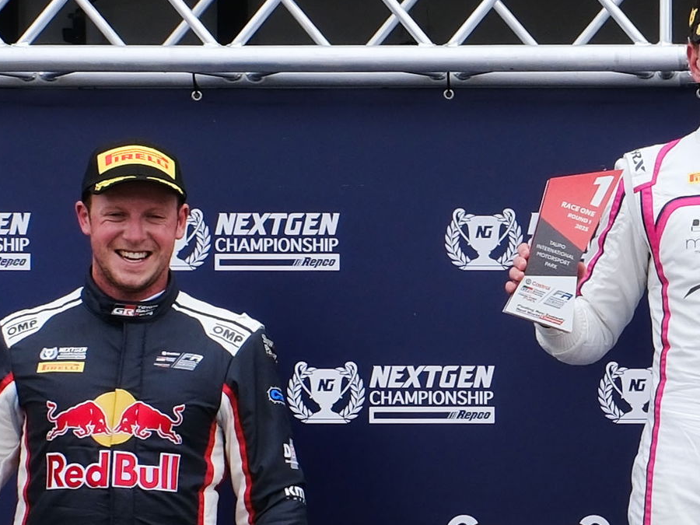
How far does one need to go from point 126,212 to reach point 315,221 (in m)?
1.62

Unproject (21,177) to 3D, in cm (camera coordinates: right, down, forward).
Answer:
(-90, -23, 723)

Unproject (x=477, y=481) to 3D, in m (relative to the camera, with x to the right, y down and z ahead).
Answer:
(0.34, 0.59, 7.11)

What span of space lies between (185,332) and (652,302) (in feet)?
3.53

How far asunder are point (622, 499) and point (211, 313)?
70.4 inches

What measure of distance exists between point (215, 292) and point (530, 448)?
3.14 ft

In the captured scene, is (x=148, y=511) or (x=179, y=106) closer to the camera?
(x=148, y=511)

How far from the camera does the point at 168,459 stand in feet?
17.7

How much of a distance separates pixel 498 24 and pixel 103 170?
4408mm

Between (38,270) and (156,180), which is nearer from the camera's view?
(156,180)

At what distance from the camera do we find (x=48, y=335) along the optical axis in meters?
5.62

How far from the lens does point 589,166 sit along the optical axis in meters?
7.15

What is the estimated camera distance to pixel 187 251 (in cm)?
718

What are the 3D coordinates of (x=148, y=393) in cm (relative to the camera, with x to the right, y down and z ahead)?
(-41, 27, 543)

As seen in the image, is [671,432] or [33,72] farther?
[33,72]

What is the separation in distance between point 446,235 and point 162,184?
1.70 m

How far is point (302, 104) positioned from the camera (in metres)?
7.18

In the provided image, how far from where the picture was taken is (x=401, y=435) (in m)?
7.12

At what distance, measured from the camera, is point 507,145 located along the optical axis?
7153 millimetres

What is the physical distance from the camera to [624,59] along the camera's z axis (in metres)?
6.56

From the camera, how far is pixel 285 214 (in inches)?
283
